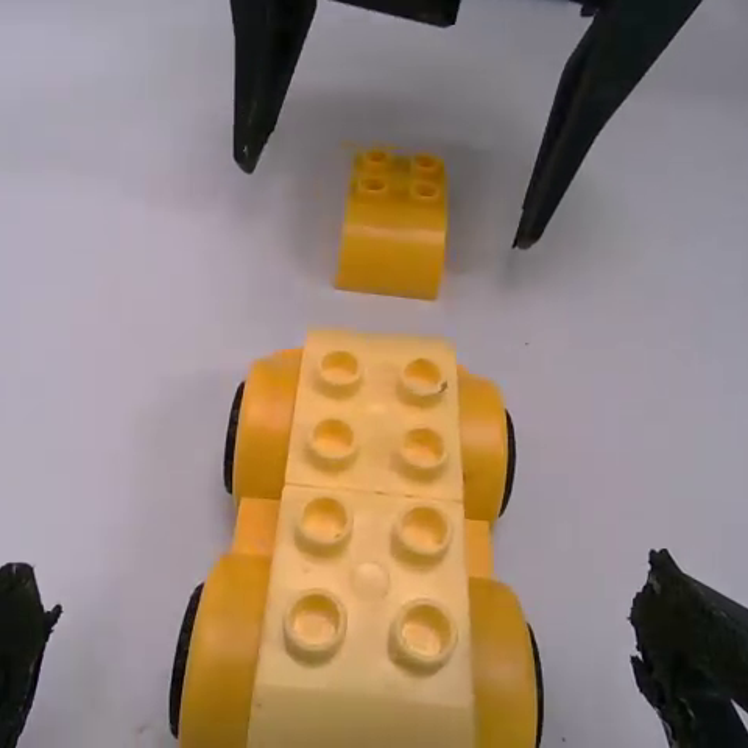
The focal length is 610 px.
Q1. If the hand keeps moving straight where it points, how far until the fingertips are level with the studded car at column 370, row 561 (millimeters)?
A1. 7

